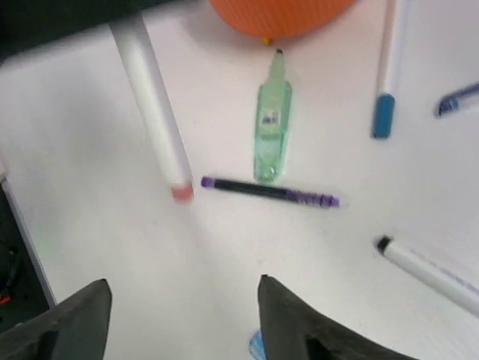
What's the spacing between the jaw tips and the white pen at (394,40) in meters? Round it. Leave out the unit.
0.27
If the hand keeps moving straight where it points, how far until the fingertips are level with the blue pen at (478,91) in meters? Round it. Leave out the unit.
0.16
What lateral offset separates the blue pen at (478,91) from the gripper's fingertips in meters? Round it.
right by 0.19
